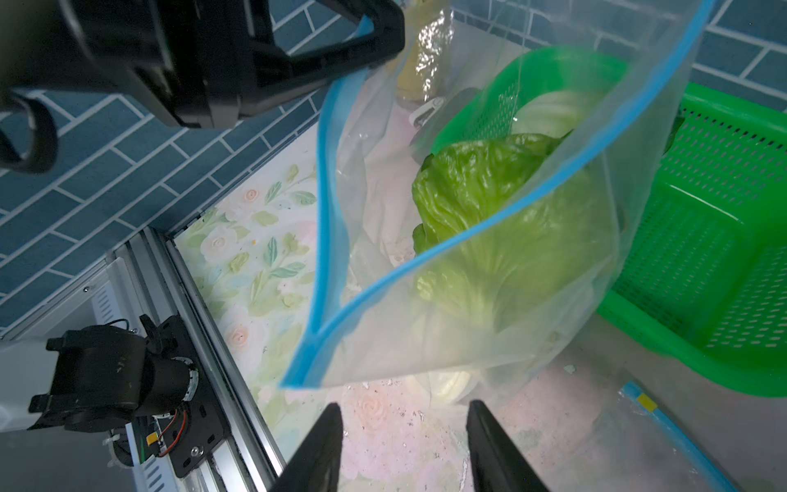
fingertip distance (the blue zip strip seen at (665, 421)) (inches)	13.1
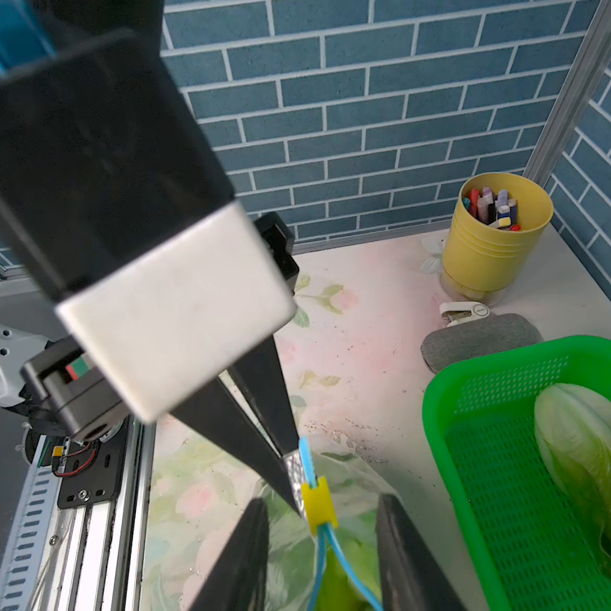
fingertip distance (the green basket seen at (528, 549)) (inches)	16.6
